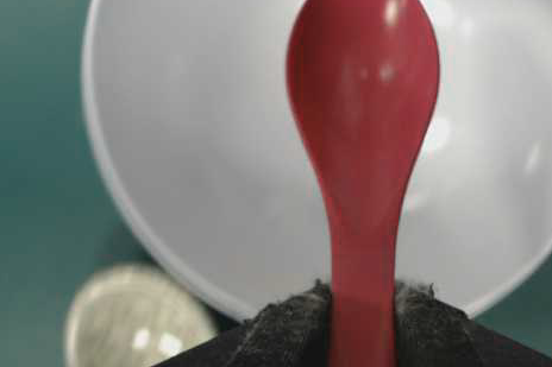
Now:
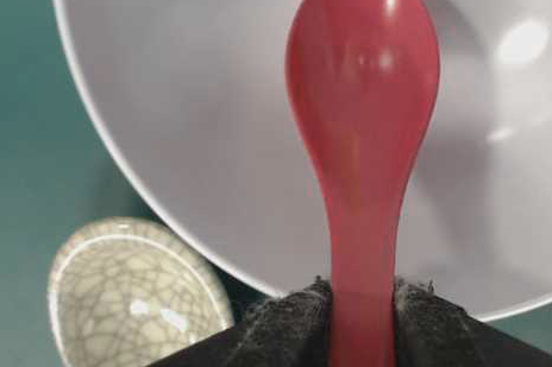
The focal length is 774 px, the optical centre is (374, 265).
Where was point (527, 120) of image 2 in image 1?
[448, 187]
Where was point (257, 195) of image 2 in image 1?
[236, 247]
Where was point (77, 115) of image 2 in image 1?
[92, 185]
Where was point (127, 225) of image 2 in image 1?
[132, 273]
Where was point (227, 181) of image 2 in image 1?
[213, 237]
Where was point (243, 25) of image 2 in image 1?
[225, 116]
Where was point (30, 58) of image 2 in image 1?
[54, 140]
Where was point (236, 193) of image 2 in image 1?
[219, 246]
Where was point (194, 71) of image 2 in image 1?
[187, 153]
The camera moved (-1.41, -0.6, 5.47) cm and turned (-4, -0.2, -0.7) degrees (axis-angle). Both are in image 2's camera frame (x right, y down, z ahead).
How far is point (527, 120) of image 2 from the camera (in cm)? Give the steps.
Match in image 1: (448, 187)
Lens distortion: small
With the camera's turn undone = (448, 187) rotated by (4, 0.2, 0.7) degrees = (453, 133)
Disparity in x = 453 - 527 = -74 px
Pixels from centre = 453 - 374 = 79 px
Depth = (focal length * move right - pixels from centre * move ahead) / disparity = (774 * (-1.41) - 79 * 5.47) / (-74) = (-1091.34 - 432.13) / (-74) = -1523.47 / (-74) = 20.6 cm
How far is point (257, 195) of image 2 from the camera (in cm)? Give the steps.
Match in image 1: (236, 247)
Lens distortion: small
With the camera's turn undone = (236, 247) rotated by (4, 0.2, 0.7) degrees = (239, 191)
Disparity in x = 239 - 257 = -18 px
Pixels from centre = 239 - 374 = -135 px
Depth = (focal length * move right - pixels from centre * move ahead) / disparity = (774 * (-1.41) - (-135) * 5.47) / (-18) = (-1091.34 - (-738.45)) / (-18) = -352.89 / (-18) = 19.6 cm
